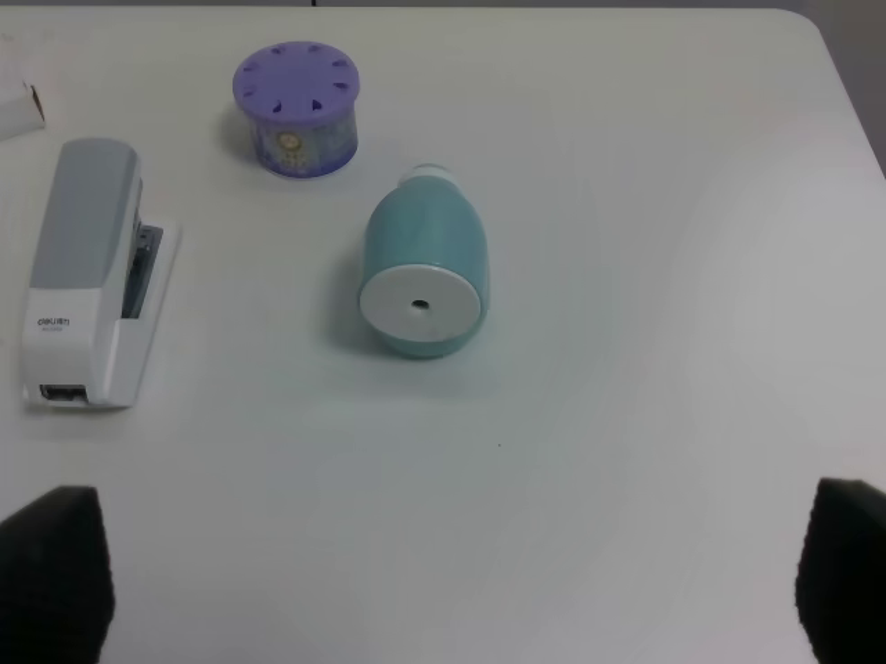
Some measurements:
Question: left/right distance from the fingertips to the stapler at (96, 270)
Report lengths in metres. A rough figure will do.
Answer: About 0.16 metres to the left.

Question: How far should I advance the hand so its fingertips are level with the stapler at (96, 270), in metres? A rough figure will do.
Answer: Roughly 0.28 metres ahead of the tips.

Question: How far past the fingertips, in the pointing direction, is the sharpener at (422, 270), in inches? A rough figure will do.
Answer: 11 inches ahead.

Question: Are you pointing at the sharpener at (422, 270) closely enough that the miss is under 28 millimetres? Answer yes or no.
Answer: no

